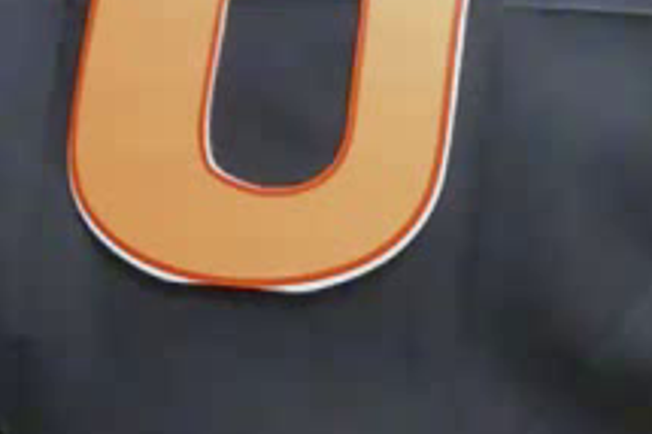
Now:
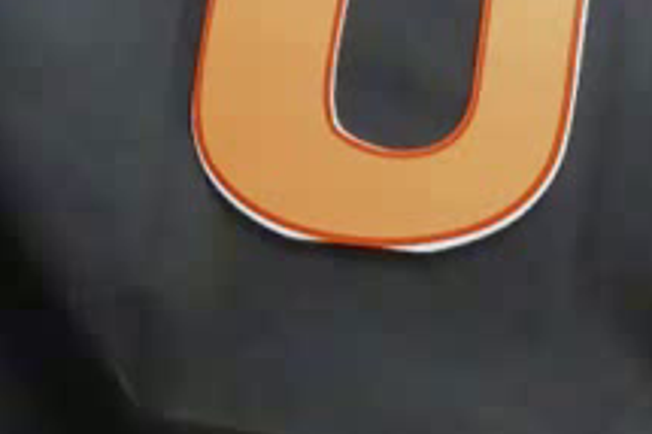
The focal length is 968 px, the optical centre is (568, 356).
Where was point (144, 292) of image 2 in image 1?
[24, 337]
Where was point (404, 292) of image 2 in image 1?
[284, 334]
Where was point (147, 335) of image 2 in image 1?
[28, 381]
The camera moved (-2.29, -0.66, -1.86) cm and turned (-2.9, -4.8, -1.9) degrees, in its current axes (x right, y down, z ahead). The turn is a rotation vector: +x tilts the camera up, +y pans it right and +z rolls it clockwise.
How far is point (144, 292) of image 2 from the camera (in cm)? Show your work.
Same point in image 1: (24, 337)
Lens distortion: too large to triangulate
Depth ≈ 67.6 cm
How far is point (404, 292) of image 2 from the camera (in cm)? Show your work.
Same point in image 1: (284, 334)
Lens distortion: too large to triangulate
Depth ≈ 65.0 cm
